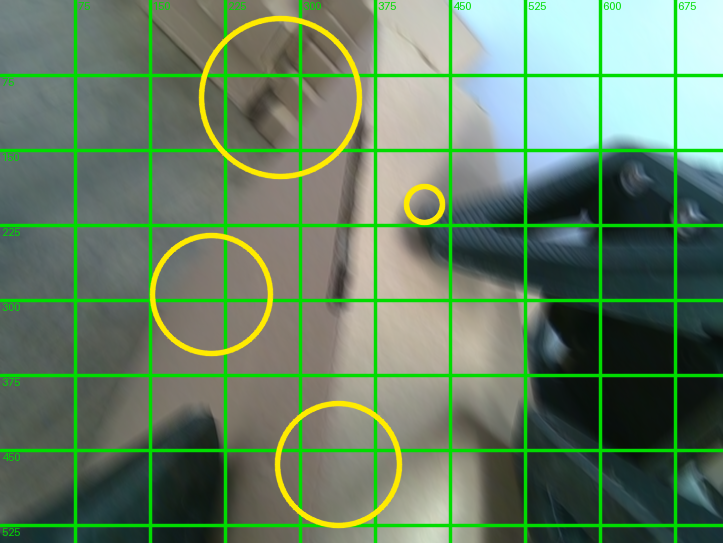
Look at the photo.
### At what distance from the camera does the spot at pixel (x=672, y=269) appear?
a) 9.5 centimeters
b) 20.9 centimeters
a

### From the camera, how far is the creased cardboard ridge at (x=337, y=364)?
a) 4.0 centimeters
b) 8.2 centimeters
b

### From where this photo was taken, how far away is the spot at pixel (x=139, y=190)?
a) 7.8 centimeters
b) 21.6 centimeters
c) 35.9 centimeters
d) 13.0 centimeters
c

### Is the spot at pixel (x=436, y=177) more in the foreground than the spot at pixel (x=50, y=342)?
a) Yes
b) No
a

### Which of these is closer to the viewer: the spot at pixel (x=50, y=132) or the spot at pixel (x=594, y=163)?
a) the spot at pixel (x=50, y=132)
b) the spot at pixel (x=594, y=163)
b

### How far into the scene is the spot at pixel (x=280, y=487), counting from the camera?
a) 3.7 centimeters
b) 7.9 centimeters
b

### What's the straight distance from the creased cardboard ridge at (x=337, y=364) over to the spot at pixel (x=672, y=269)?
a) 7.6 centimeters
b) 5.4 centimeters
a

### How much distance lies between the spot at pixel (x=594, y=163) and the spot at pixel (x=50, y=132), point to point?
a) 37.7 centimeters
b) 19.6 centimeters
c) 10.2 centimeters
a

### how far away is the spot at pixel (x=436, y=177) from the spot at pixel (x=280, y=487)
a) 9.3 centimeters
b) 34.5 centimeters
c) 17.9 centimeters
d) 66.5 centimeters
a

